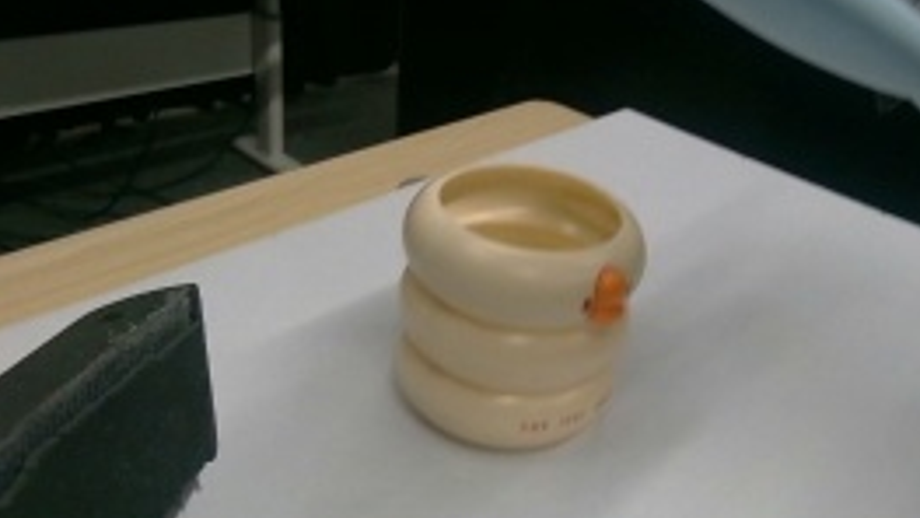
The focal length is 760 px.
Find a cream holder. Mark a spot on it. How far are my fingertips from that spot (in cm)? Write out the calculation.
Where the fingertips would meet: at (583, 305), depth ~ 11.2 cm
Cream holder: at (526, 253), depth ~ 28.1 cm
Forward = object depth - fingertip depth = 28.1 - 11.2 = 16.9 cm
Right of the fingertips ~ -0.5 cm
Down from the fingertips ~ -0.9 cm
Total distance = sqrt(forward**2 + right**2 + down**2) = sqrt(16.9**2 + (-0.5)**2 + (-0.9)**2) = 16.9 cm
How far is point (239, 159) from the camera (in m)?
1.96
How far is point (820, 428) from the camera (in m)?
0.37
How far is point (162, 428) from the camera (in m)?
0.08
